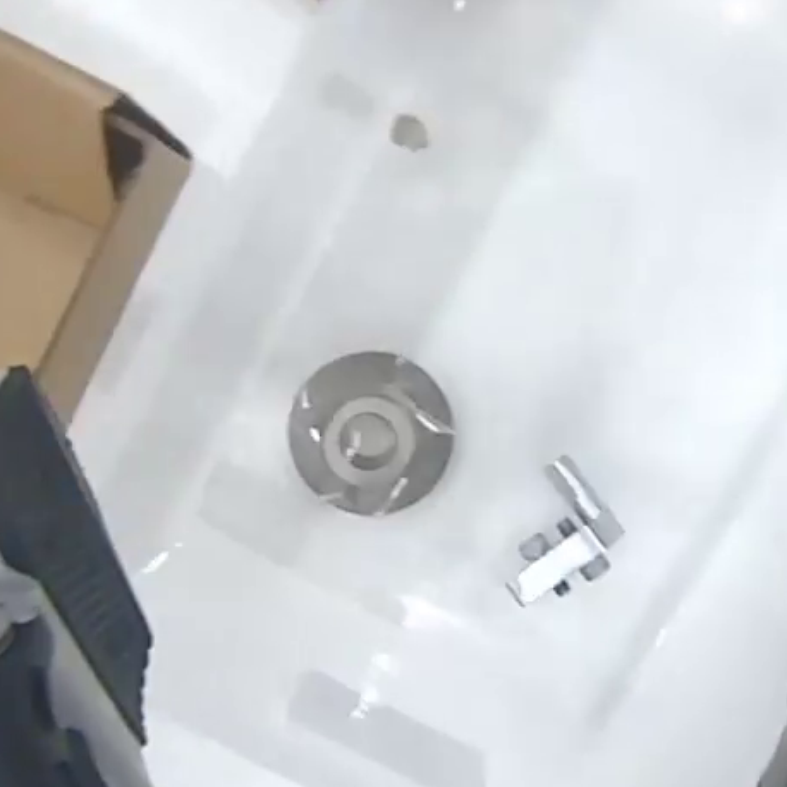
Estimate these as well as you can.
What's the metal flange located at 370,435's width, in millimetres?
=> 55 mm
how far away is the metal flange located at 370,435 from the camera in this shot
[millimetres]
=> 278 mm
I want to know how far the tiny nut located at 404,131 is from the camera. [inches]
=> 10.9 in
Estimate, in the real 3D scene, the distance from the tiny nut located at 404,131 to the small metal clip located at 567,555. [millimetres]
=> 153 mm
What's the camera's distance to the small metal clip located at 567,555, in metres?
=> 0.277 m
